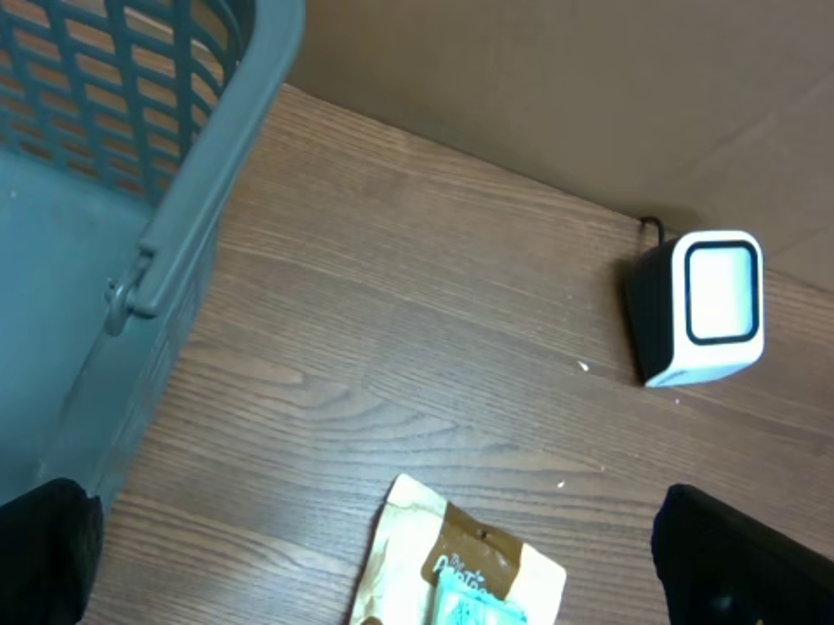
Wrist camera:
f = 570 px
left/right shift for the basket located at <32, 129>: left 23.0 centimetres
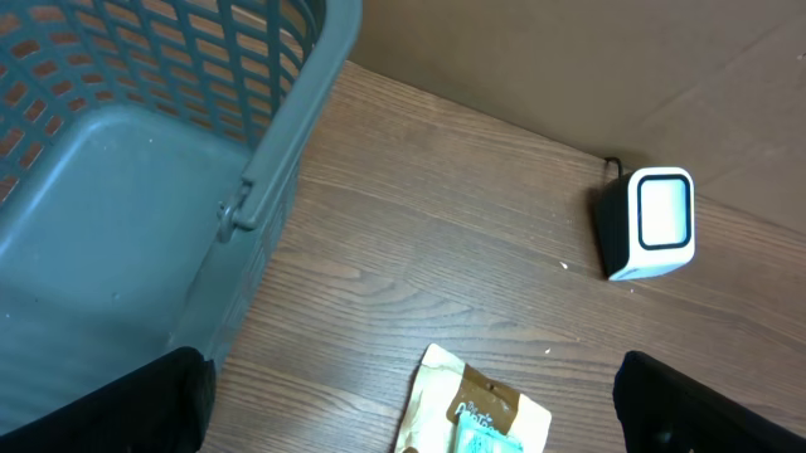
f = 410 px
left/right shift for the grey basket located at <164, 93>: left 23.0 centimetres
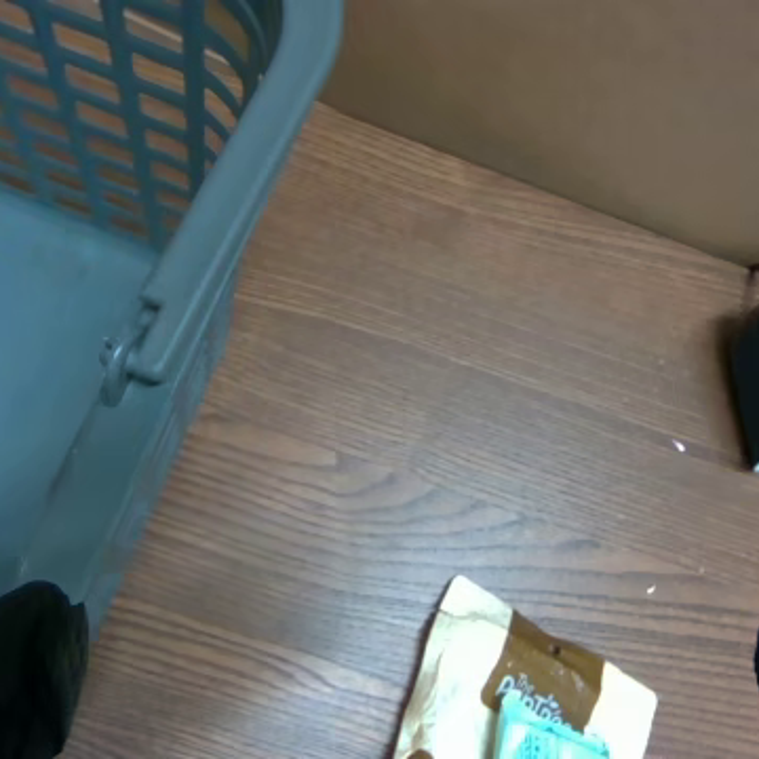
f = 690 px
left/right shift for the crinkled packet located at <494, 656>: right 5.4 centimetres
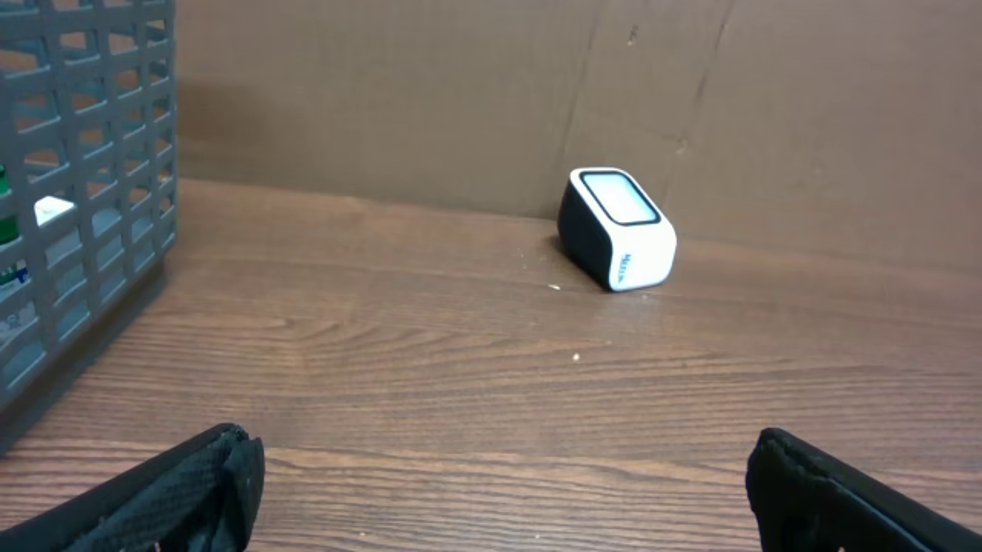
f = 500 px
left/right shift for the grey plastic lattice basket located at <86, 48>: left 19.6 centimetres
